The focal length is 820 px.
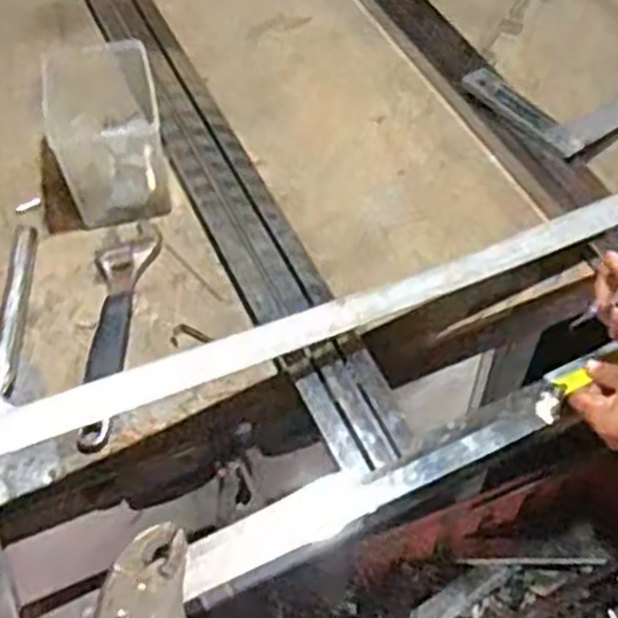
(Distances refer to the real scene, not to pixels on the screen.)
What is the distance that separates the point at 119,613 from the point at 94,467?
341 mm

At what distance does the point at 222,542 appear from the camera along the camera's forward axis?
2.521 ft

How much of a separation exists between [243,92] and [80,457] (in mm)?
575

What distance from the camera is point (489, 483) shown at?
1498 millimetres

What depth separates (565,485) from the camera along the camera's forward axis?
1.508 meters

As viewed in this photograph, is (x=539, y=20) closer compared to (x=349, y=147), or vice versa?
(x=349, y=147)

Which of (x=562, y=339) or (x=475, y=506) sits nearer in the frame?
(x=562, y=339)

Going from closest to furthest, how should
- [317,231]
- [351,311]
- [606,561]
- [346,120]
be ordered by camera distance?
[351,311], [317,231], [346,120], [606,561]

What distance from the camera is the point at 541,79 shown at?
3.830 ft

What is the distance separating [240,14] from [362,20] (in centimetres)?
20.1

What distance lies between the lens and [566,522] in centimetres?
152.0

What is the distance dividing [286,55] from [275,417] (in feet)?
1.936

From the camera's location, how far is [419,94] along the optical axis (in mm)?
1142

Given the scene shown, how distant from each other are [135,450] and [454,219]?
46.9 centimetres

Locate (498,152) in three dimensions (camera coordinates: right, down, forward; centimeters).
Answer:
(25.2, -20.8, 107.3)

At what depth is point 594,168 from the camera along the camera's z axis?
1.062 m

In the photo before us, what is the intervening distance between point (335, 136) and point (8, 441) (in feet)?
1.940

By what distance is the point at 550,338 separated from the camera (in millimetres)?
1071

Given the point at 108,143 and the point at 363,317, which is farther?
the point at 108,143

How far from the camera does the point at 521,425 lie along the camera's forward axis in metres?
0.808

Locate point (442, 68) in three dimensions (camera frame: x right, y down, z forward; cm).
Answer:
(19.5, -35.1, 117.4)

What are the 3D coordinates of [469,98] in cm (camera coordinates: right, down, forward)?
(22.6, -29.8, 113.5)

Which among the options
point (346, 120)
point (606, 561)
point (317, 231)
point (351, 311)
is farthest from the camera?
point (606, 561)
